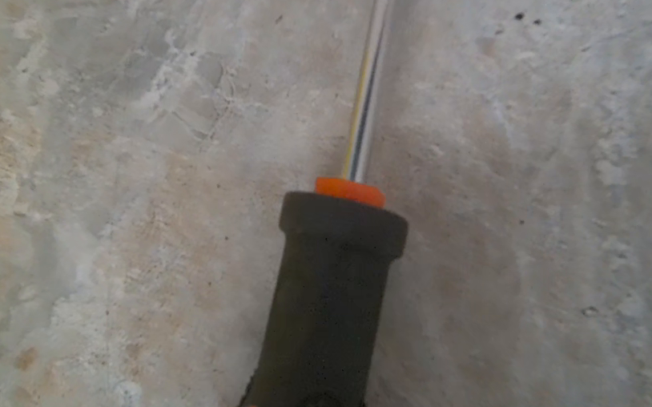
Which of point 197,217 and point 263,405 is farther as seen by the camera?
point 197,217

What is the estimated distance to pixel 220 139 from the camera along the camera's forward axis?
0.122 m

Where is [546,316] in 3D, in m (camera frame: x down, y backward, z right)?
(0.021, -0.109, 0.044)

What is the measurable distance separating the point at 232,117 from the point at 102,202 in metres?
0.035

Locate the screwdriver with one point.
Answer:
[323,314]

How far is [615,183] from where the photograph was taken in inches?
4.27

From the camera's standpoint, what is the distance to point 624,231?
0.108 meters

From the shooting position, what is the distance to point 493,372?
0.110 metres

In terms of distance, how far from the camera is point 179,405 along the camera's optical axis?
120mm

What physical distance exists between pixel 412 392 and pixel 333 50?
0.229ft

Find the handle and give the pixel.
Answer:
(335,247)

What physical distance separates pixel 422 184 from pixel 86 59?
8.4 cm

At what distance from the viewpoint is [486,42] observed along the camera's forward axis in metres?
0.114

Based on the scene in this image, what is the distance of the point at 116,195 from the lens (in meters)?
0.124

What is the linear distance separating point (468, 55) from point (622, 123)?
0.034 meters

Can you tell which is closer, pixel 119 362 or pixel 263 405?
pixel 263 405

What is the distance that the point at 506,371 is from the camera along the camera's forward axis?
0.110m

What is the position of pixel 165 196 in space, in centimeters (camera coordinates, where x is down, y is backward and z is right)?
(-0.2, -12.3, -3.6)
